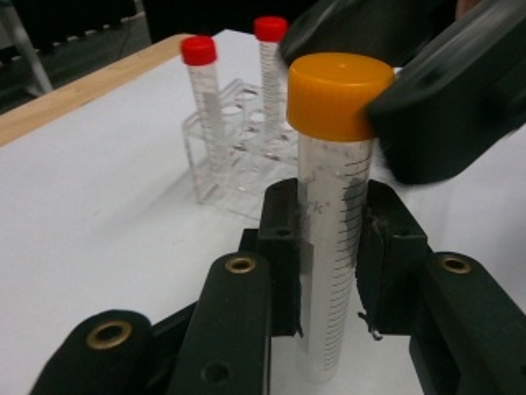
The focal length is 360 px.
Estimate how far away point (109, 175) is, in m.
0.313
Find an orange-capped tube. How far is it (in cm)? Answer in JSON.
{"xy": [337, 96], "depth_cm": 6.1}
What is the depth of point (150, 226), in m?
0.272
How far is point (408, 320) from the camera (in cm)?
8.0
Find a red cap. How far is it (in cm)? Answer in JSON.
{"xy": [199, 55], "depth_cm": 20.6}
